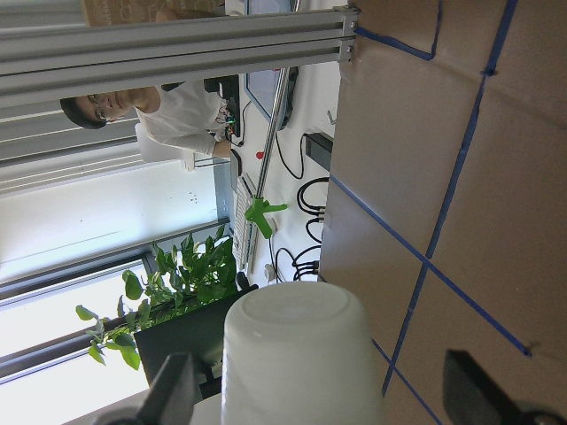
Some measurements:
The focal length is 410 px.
The estimated depth of pixel <438, 19> from the camera is 0.431 m.
Behind pixel <547, 70>, at a greater camera distance, sits pixel <420, 114>, by 0.143 m.
The distance between the lens and pixel <263, 269> is 1.398 m.
Measured from the camera, pixel <392, 134> is 0.540 m away.
The camera depth at pixel <280, 20> is 0.488 m.
In camera coordinates, pixel <489, 163> has a depth of 0.422 m.
The vector from pixel <438, 19> to pixel <547, 70> has a length of 0.132 m.
The segment joining pixel <420, 114> and pixel <489, 163> has a length of 0.106 m.
